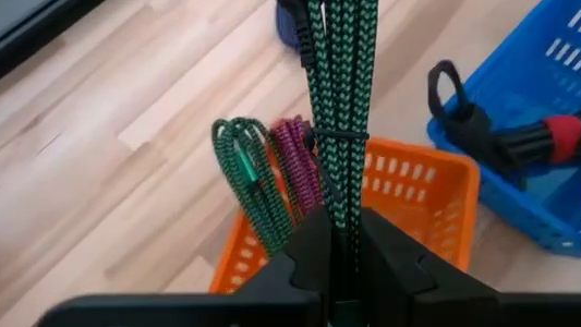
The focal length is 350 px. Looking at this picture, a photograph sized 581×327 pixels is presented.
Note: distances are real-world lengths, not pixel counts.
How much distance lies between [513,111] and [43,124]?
0.366m

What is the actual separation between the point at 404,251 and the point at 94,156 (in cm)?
27.0

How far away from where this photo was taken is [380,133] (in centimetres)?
25.3

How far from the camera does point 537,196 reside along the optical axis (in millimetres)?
217

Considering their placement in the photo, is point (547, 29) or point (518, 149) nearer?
point (518, 149)

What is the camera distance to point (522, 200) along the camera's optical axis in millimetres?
167

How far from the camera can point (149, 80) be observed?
0.990 ft

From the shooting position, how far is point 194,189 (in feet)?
0.839

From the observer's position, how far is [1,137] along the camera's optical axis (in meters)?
0.298

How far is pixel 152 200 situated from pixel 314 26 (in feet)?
0.687

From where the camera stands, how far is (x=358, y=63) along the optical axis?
0.279 feet

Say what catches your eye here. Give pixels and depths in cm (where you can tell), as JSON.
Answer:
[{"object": "green braided cable", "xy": [337, 63]}, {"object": "orange basket", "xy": [419, 200], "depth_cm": 21.4}]

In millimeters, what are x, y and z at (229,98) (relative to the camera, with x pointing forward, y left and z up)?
(283, 48, 51)

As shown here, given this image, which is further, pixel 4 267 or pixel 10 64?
pixel 10 64

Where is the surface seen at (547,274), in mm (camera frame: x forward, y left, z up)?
(201, -155, -67)

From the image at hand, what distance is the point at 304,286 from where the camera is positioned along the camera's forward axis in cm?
6.2

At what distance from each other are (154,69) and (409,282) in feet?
0.976

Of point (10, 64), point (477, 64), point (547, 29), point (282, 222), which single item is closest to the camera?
point (282, 222)
